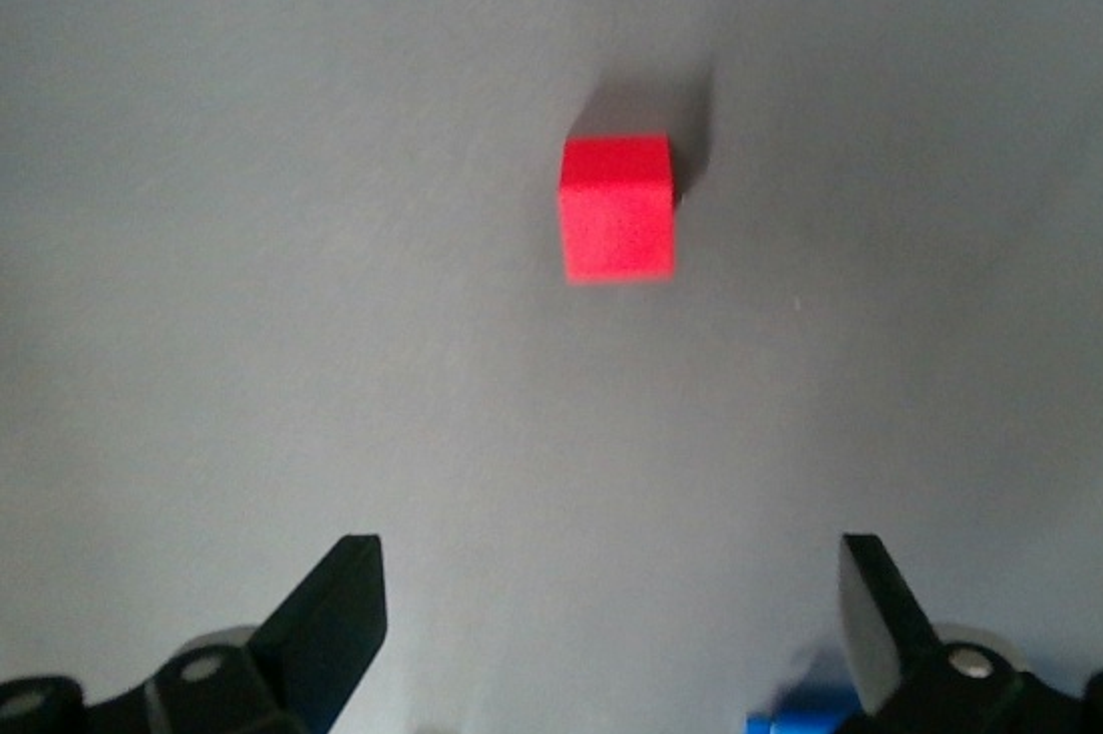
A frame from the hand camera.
Jaw opening for the red cube located at 616,177? In inches, please. Answer in a sentence.

To grasp the red cube located at 616,177, the gripper must open about 1.3 inches.

depth from camera for the red cube located at 616,177
In inches, please. Answer in a sentence.

The red cube located at 616,177 lies at roughly 9.2 inches from the camera.

